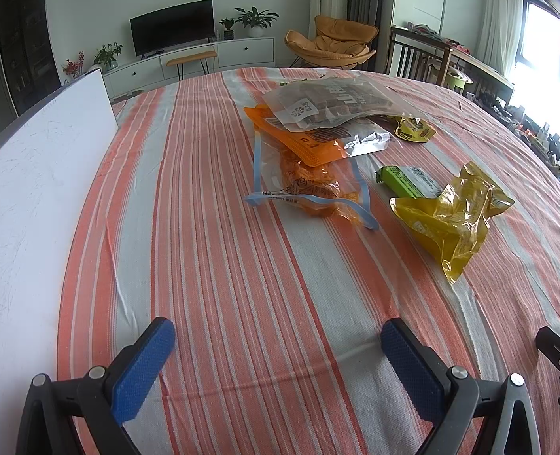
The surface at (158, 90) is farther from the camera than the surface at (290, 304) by 10.2 inches.
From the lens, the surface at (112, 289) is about 4.7 inches away.
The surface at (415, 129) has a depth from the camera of 10.0 inches.
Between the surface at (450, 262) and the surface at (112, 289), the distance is 8.1 inches.
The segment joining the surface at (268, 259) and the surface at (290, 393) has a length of 2.9 inches.
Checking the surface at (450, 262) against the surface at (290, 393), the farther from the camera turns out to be the surface at (450, 262).
